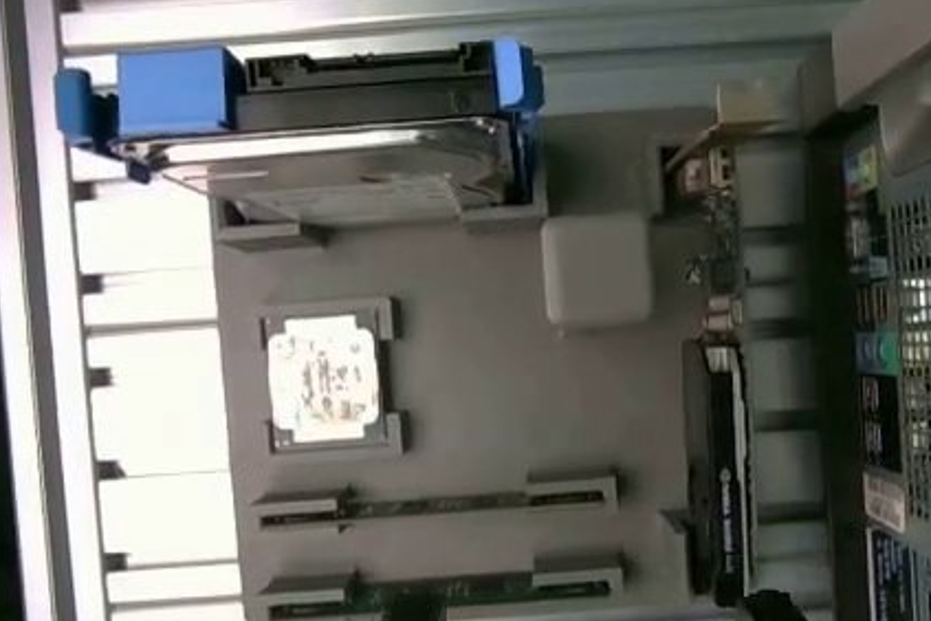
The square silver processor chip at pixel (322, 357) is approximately 0.044 metres in width.
